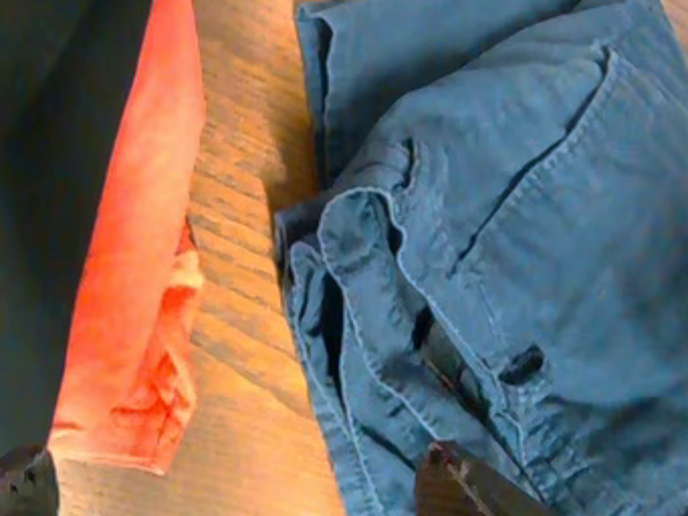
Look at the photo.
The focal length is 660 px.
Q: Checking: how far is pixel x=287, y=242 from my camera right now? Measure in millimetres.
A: Somewhere near 283 mm.
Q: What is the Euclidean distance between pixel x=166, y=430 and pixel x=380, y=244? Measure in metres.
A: Best guess: 0.119 m.
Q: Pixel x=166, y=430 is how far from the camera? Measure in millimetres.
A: 254 mm or so.
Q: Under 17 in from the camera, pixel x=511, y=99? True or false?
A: True.
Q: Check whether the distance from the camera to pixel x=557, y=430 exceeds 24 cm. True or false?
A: True.
